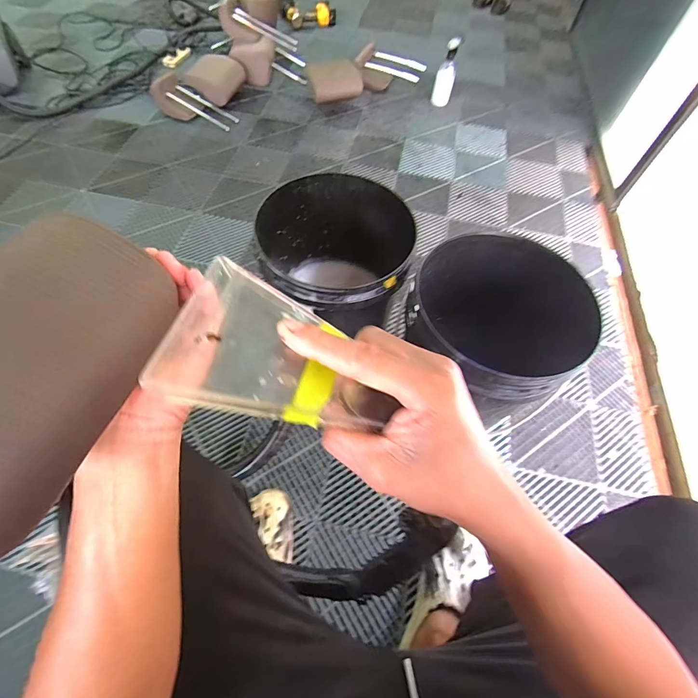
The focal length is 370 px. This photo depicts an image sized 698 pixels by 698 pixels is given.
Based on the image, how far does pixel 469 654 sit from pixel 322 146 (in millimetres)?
1460

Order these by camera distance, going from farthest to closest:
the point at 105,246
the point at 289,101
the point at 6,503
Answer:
1. the point at 289,101
2. the point at 105,246
3. the point at 6,503

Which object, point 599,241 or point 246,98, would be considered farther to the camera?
point 246,98

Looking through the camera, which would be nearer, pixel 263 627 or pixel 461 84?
pixel 263 627

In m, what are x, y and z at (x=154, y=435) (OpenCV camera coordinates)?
(-0.125, 0.056, 0.237)

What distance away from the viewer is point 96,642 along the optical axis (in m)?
0.230

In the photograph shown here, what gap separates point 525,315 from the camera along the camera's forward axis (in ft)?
2.381

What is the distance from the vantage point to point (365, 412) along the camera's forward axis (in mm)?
220

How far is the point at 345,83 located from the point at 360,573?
63.83 inches

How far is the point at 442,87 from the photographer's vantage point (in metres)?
1.490

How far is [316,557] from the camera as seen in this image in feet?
2.378

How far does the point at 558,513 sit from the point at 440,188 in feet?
3.457

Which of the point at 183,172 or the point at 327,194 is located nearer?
the point at 327,194

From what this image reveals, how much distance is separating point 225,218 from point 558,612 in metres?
1.210

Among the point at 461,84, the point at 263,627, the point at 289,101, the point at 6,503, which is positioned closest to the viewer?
the point at 6,503

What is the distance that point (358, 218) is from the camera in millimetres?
810

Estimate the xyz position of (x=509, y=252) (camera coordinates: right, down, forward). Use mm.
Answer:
(302, -181, 688)

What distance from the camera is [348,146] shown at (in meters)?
1.374

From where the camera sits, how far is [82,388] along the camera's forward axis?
0.644 feet

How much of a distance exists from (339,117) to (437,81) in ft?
1.399

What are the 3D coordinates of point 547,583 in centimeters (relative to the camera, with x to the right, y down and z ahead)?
(12.7, 15.0, 23.4)

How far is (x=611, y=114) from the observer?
4.596 ft

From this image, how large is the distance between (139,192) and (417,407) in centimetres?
135.2
